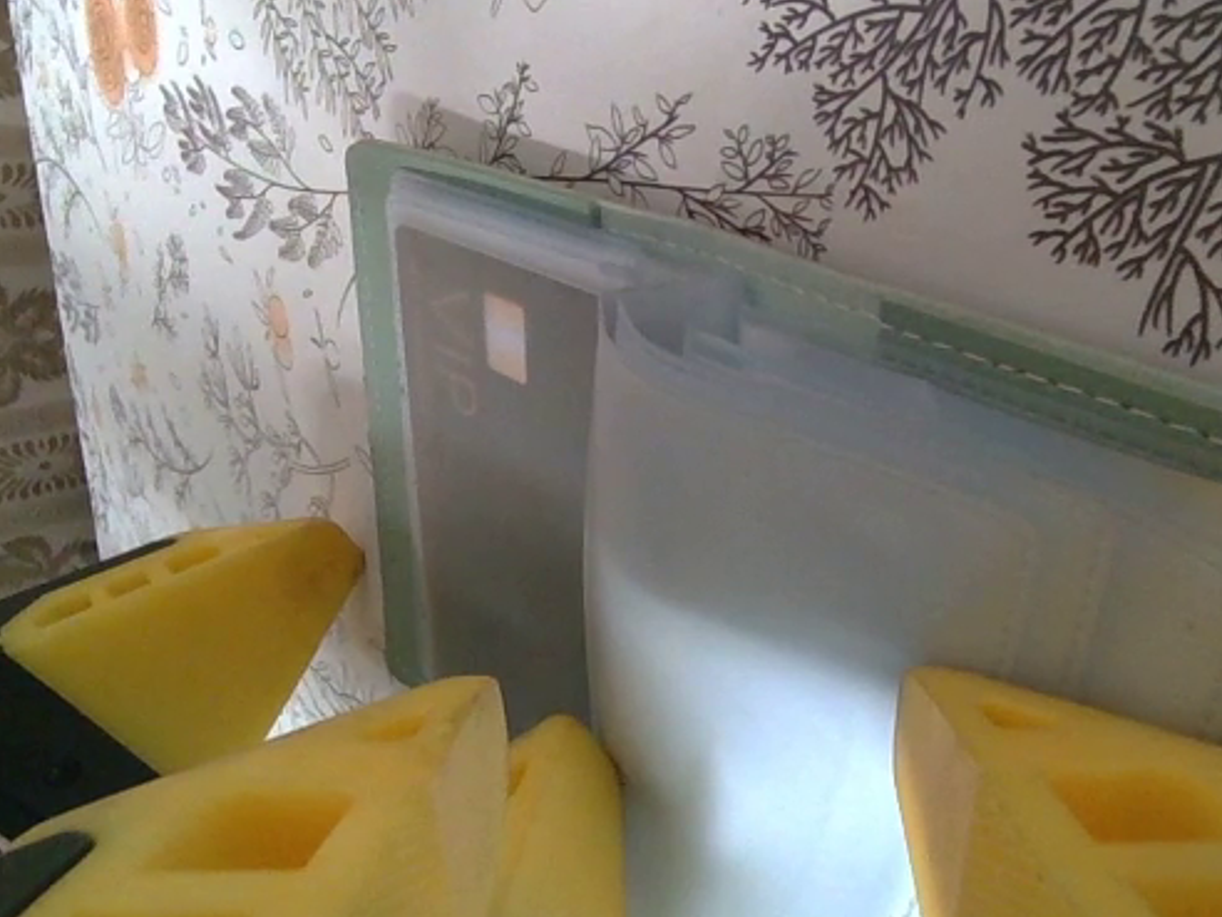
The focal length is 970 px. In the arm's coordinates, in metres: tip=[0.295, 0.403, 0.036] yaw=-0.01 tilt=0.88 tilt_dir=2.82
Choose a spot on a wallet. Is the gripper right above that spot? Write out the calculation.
Wallet: pixel (711, 483)
Where the gripper would land: (772, 681)
Error right in the image ≈ -0.006 m
Error up in the image ≈ 0.020 m
Image right, in the arm's axes = (cos(yaw), sin(yaw)) = (cos(-0.01), sin(-0.01)) = (1.000, -0.010)
Image up, in the arm's axes = (-sin(yaw), cos(yaw)) = (0.010, 1.000)
Move = error right * image right + error up * image up = -0.006 * (1.000, -0.010) + 0.020 * (0.010, 1.000) = (-0.006, 0.020) m
New position = tip + move = (0.295, 0.403) + (-0.006, 0.020) = (0.289, 0.423) m
Distance to move = sqrt((-0.006)^2 + 0.020^2) = 0.021 m
Lined up (within 0.02 m)? 0.021 >= 0.02, so no
